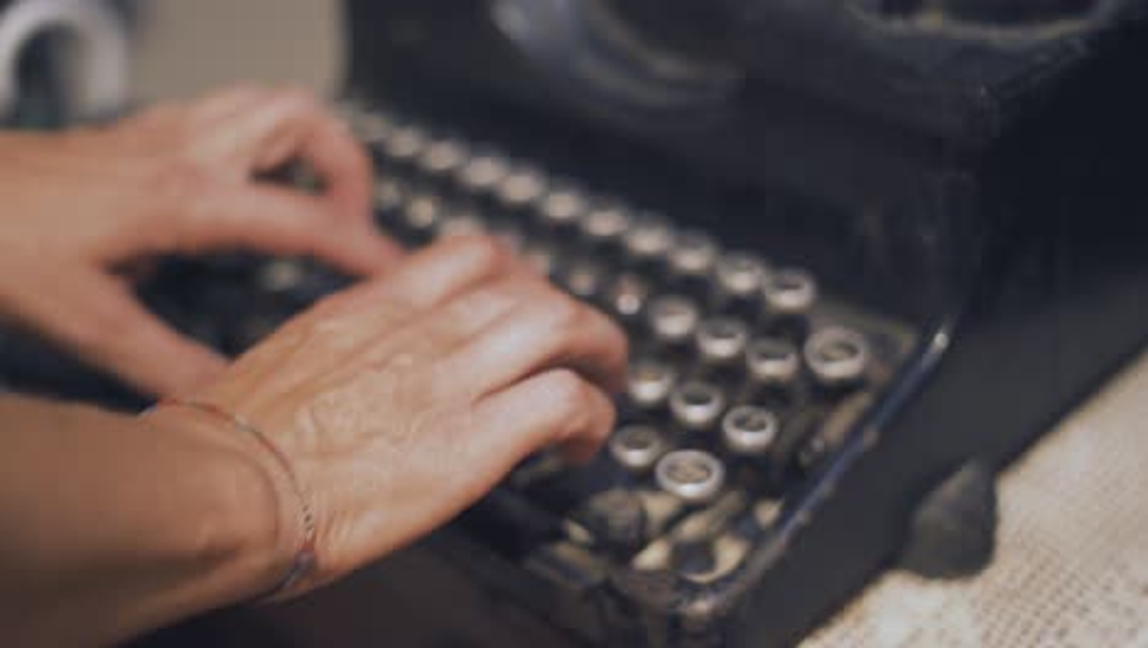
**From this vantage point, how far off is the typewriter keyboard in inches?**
Roughly 22.0 inches.

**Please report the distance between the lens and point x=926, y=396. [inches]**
20.6 inches, roughly.

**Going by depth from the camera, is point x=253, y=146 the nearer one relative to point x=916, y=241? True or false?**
false

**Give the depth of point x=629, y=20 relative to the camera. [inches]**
It's about 25.3 inches away.

